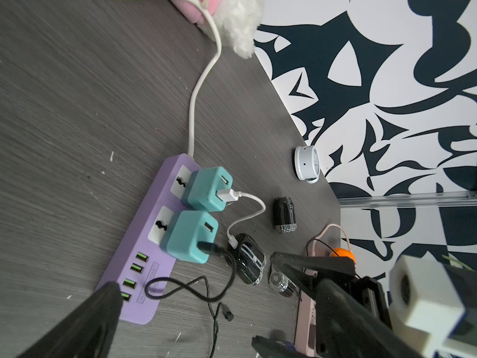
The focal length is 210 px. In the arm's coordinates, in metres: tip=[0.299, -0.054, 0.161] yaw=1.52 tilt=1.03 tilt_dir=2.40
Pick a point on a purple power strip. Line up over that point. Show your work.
Purple power strip: at (161, 203)
Spot straight below the gripper: (102, 264)
Gap right in the picture ≈ 0.039 m
Gap up in the picture ≈ 0.054 m
Picture right, in the arm's axes = (cos(yaw), sin(yaw)) = (cos(1.52), sin(1.52)) = (0.051, 0.999)
Picture up, in the arm's axes = (-sin(yaw), cos(yaw)) = (-0.999, 0.051)
Move = gap right × picture right + gap up × picture up = 0.039 × (0.051, 0.999) + 0.054 × (-0.999, 0.051) = (-0.052, 0.042) m
New position = tip + move = (0.299, -0.054) + (-0.052, 0.042) = (0.247, -0.012) m
Length of the move = √((-0.052)² + 0.042²) = 0.067 m
Lined up to begin with (within 0.02 m)? 0.067 ≥ 0.02, so no
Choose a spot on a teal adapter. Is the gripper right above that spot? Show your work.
Teal adapter: at (212, 179)
Spot straight below the gripper: (102, 264)
Gap right in the picture ≈ 0.069 m
Gap up in the picture ≈ 0.076 m
Picture right, in the arm's axes = (cos(yaw), sin(yaw)) = (cos(1.52), sin(1.52)) = (0.051, 0.999)
Picture up, in the arm's axes = (-sin(yaw), cos(yaw)) = (-0.999, 0.051)
Move = gap right × picture right + gap up × picture up = 0.069 × (0.051, 0.999) + 0.076 × (-0.999, 0.051) = (-0.072, 0.073) m
New position = tip + move = (0.299, -0.054) + (-0.072, 0.073) = (0.227, 0.019) m
Length of the move = √((-0.072)² + 0.073²) = 0.103 m
Lined up (within 0.02 m)? 0.103 ≥ 0.02, so no
